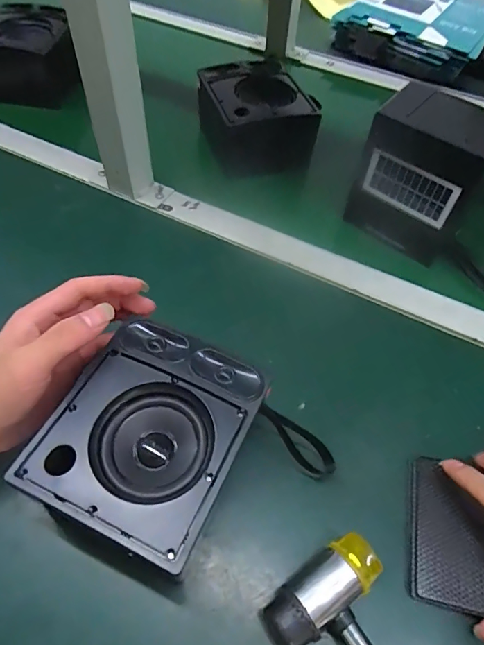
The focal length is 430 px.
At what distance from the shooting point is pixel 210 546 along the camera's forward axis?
0.310 meters

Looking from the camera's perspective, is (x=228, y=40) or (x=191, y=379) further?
(x=228, y=40)

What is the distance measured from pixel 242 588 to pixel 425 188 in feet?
1.266

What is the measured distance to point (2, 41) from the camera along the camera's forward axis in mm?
572

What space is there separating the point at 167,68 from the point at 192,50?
6.1cm

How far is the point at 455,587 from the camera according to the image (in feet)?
0.974

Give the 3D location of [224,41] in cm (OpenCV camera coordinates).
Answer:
(-3.0, -47.9, 74.3)

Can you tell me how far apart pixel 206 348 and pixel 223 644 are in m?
0.192

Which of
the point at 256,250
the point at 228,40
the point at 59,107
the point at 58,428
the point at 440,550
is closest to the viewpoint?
the point at 58,428

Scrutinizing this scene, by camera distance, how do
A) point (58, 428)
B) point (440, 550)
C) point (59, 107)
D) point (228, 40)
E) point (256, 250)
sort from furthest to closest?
point (228, 40) → point (59, 107) → point (256, 250) → point (440, 550) → point (58, 428)

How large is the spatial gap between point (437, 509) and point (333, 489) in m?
0.077

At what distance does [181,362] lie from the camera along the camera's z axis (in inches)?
12.11

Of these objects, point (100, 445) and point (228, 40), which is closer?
point (100, 445)

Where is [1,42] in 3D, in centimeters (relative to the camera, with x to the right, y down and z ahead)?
(-31.5, -36.7, 57.1)

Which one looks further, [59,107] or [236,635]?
[59,107]

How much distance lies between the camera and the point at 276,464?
34.6cm

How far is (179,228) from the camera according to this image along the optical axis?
1.676 feet

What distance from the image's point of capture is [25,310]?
298 mm

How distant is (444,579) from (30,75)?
75.5 cm

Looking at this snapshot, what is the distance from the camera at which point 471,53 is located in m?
0.668

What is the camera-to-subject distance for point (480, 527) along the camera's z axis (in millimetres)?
315

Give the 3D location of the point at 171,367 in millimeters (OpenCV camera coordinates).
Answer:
(-49, 32, 306)

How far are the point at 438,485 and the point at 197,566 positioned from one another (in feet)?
0.625
